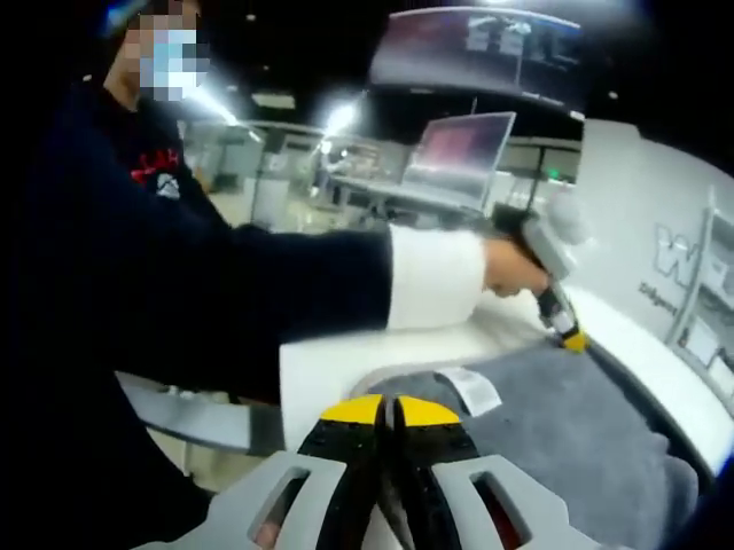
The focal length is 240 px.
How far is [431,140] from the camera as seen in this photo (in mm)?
612

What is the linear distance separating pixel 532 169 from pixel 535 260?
3.96 meters

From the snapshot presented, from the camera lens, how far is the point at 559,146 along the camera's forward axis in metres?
2.40

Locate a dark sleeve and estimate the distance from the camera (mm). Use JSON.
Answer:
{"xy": [229, 309], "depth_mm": 150}

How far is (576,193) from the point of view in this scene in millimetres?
1872

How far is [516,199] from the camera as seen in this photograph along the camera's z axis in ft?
10.95

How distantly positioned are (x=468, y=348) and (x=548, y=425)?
0.11 meters

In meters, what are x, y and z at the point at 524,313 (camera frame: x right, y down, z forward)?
(0.226, 0.044, 0.342)

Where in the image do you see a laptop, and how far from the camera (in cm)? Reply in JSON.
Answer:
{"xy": [459, 155], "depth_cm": 50.2}

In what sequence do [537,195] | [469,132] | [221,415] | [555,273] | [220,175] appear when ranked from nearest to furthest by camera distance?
[221,415]
[555,273]
[469,132]
[537,195]
[220,175]

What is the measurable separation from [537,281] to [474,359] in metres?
0.11

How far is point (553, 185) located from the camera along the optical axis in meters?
2.68

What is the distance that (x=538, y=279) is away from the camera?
225mm

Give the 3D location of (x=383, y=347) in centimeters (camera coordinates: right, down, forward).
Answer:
(0.1, 5.1, 19.8)

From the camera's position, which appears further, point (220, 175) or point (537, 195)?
point (220, 175)

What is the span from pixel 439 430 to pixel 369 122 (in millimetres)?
4808

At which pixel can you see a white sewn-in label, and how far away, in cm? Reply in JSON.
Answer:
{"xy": [468, 390], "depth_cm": 15.0}

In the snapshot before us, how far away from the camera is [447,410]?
9.2cm

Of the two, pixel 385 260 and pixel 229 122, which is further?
pixel 229 122

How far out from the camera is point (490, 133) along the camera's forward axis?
420 millimetres
